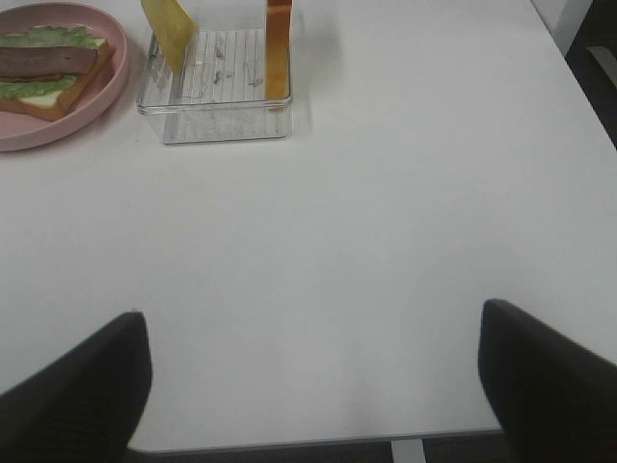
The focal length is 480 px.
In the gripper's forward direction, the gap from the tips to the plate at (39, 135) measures 33 cm.
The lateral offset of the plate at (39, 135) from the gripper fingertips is 23 cm to the left.
